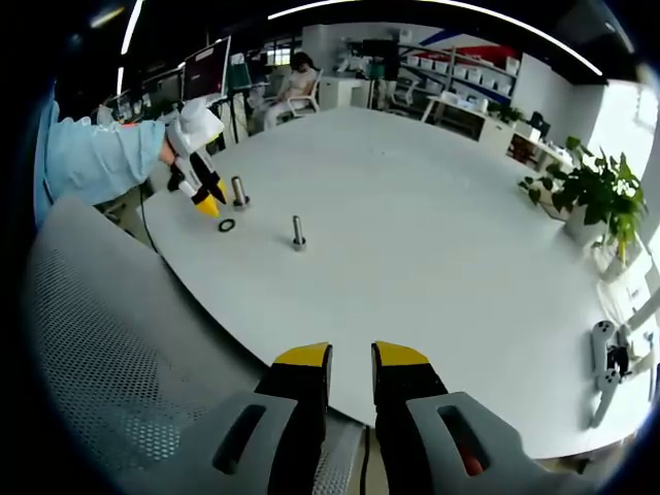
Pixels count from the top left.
What is the Euclidean distance between the slim bolt at pixel 298,233 and the spot at 364,404? I need it in cm. A rough figure will do.
=> 24 cm
Can you tell how much farther the camera is from the stud at pixel 239,192 than from the spot at 177,295? I need it in cm. A rough figure will do.
=> 11 cm
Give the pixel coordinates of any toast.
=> not in view
